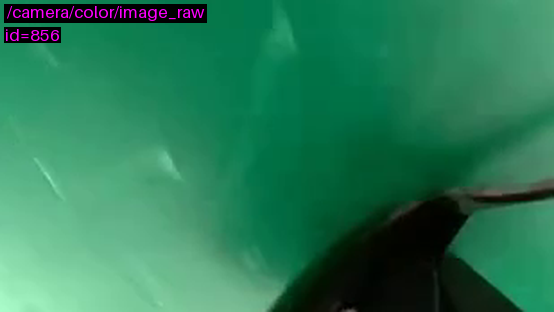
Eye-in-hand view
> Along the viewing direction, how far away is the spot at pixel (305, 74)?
The camera is 90 mm from the spot at pixel (305, 74).
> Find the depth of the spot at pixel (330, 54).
I'd say 88 mm.
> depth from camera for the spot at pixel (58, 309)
Roughly 108 mm from the viewpoint.
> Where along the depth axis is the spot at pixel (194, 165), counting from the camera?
Somewhere near 96 mm.
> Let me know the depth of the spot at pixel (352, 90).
Estimated at 92 mm.
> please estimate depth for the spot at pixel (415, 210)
The depth is 102 mm.
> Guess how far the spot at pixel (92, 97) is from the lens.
Roughly 89 mm.
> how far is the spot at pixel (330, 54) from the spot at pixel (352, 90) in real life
Approximately 7 mm.
